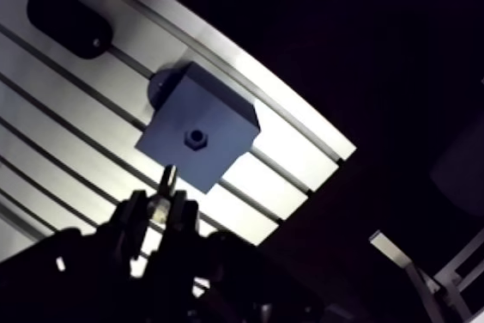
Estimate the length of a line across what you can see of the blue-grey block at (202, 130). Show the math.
True span ≈ 7.4 cm
Opposite edges: (163, 103), (239, 156)
Span in pixels = sqrt((239 - 163)^2 + (156 - 103)^2) = 93 px
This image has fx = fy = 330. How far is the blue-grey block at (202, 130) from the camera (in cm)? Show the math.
Distance from the camera = focal length * true span / span in pixels = 330 * 7.4 / 93 = 26.3 cm
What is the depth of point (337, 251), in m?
1.642
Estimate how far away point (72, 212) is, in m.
0.388
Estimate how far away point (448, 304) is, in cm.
188.1
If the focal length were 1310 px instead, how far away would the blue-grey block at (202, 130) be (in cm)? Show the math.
Distance from the camera = focal length * true span / span in pixels = 1310 * 7.4 / 93 = 104.2 cm
